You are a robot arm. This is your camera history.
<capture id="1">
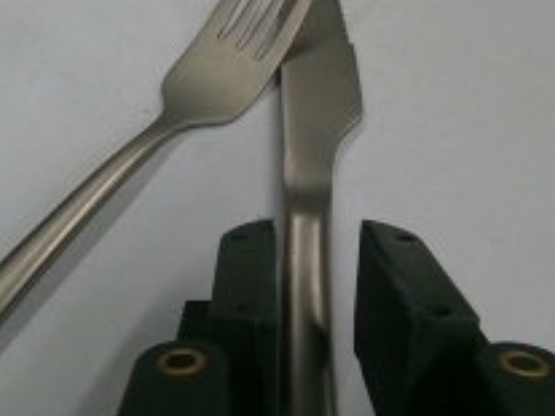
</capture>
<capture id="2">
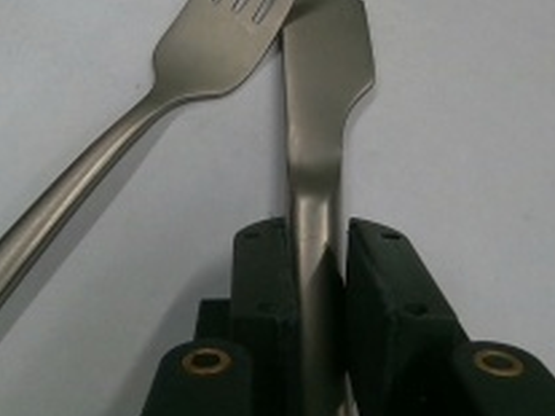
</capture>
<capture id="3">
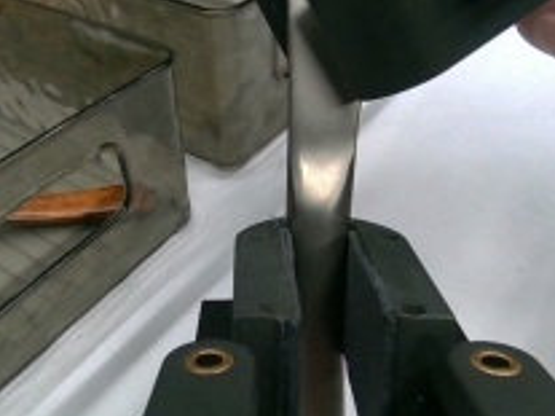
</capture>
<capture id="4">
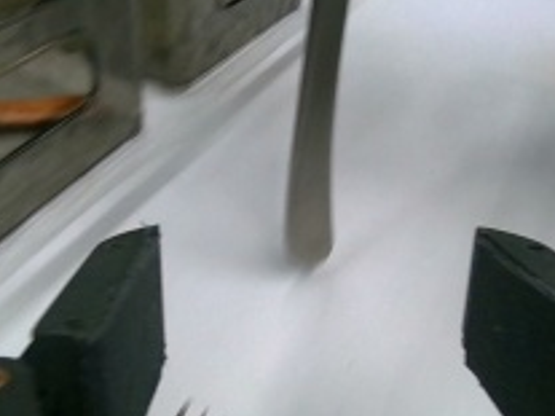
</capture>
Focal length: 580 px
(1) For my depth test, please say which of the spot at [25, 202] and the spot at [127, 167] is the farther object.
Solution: spot at [127, 167]
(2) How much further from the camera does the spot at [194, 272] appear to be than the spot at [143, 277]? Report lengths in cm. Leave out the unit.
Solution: 12.4
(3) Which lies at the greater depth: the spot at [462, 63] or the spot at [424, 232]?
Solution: spot at [462, 63]
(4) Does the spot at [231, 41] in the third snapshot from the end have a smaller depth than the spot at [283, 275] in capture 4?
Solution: Yes
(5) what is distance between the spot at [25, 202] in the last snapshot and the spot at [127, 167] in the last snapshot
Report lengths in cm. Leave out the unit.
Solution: 4.9
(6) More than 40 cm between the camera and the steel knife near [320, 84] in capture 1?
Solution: No
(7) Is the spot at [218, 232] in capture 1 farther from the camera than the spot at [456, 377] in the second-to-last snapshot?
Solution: Yes
